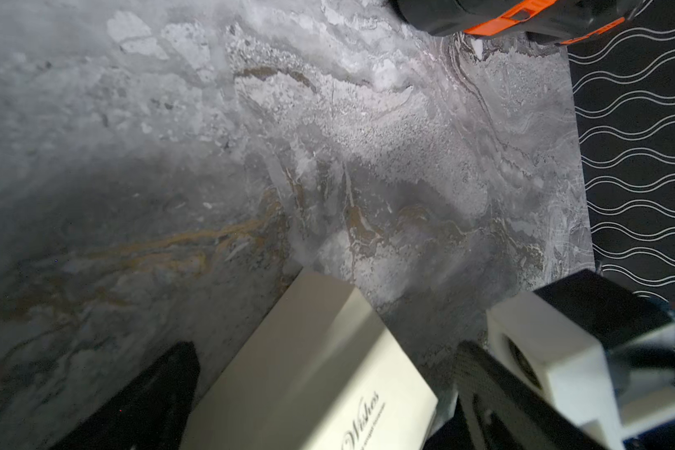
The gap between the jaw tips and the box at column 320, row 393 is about 1 cm.
